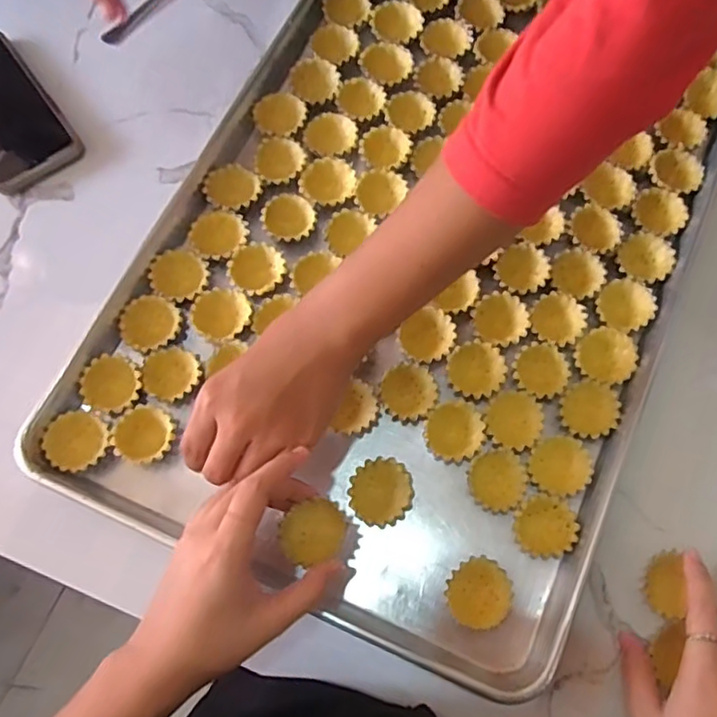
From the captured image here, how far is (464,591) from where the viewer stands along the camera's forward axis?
39.5cm

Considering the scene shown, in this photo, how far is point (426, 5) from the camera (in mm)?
557

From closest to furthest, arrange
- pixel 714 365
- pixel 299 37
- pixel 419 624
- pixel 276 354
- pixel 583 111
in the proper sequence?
pixel 583 111
pixel 276 354
pixel 419 624
pixel 714 365
pixel 299 37

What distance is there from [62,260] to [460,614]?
16.41 inches

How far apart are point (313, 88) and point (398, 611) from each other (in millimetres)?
438

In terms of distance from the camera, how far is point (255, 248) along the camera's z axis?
1.612ft

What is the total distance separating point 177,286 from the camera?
484 millimetres

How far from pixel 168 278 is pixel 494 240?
27.4cm

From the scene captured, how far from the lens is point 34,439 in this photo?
447 millimetres

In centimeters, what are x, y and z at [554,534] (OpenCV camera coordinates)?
(13.9, 12.4, 39.9)

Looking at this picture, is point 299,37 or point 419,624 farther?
point 299,37

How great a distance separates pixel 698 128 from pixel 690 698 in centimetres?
44.9

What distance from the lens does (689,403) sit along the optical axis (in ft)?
1.506

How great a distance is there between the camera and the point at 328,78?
1.767 ft

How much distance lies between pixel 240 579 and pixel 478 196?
9.39 inches

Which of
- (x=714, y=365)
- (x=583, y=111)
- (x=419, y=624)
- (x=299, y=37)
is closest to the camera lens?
(x=583, y=111)

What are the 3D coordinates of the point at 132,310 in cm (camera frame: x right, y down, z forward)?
(-17.2, -3.6, 48.2)

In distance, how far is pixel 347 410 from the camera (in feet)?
1.489

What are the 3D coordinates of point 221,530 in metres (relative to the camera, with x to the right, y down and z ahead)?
(-0.072, 0.093, 0.323)

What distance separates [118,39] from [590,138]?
47.0 centimetres

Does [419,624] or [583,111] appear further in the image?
[419,624]

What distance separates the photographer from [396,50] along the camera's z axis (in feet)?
1.788

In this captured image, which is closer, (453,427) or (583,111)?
(583,111)
